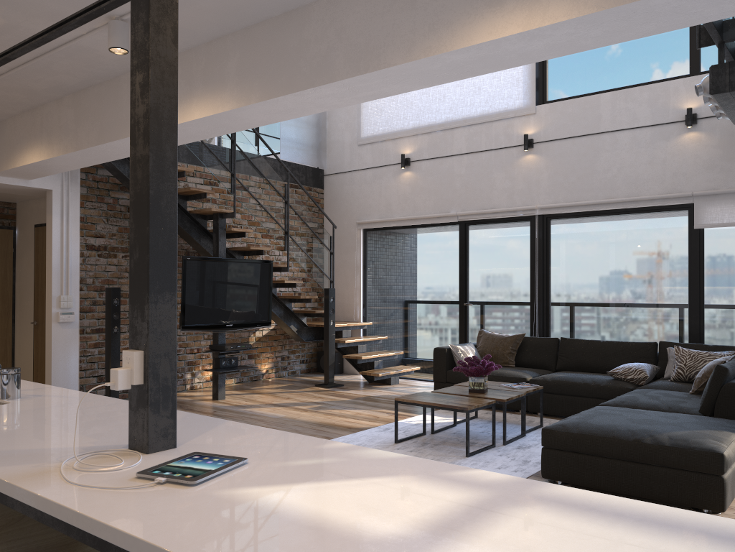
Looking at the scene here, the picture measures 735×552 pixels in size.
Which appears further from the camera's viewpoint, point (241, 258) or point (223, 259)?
point (241, 258)

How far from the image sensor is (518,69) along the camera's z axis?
743cm

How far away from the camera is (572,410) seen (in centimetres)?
577

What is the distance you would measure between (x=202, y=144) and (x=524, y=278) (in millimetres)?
3905

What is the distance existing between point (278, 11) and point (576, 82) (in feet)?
15.4

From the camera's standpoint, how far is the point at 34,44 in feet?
7.98

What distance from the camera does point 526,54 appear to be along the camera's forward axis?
2813 millimetres

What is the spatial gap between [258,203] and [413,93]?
2.76 meters

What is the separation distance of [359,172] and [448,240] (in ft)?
5.69

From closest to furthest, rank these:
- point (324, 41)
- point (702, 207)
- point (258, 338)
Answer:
point (324, 41), point (702, 207), point (258, 338)

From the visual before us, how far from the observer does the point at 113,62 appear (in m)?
4.18

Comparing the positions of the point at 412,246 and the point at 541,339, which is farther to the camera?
the point at 412,246

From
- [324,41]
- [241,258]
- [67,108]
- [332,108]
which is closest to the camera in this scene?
[324,41]

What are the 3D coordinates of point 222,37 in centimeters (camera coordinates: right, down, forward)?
(-85, -146, 374)

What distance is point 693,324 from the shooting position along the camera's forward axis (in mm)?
6324

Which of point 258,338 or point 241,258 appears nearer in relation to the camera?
point 241,258

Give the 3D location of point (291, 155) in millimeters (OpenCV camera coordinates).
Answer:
(-1039, -1783, 8728)

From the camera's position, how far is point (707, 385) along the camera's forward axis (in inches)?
169

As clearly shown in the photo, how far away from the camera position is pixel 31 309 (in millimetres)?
7356

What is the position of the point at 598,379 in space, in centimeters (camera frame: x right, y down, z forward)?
(209, 85, 576)

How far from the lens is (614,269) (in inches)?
269

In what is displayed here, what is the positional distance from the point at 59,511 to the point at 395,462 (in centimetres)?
83

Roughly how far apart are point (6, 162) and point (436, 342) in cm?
515
